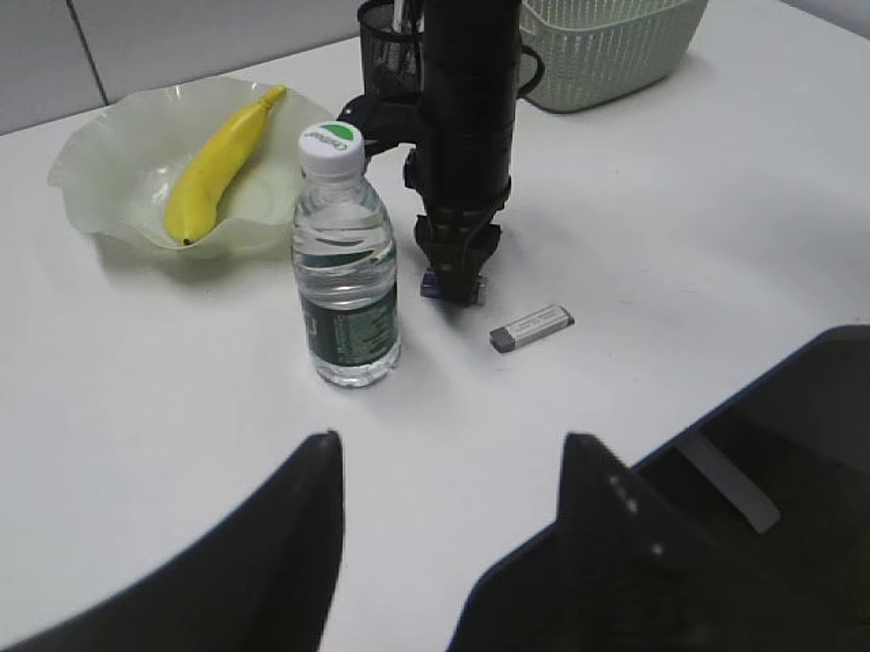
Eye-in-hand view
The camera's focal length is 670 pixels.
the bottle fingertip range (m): 0.240
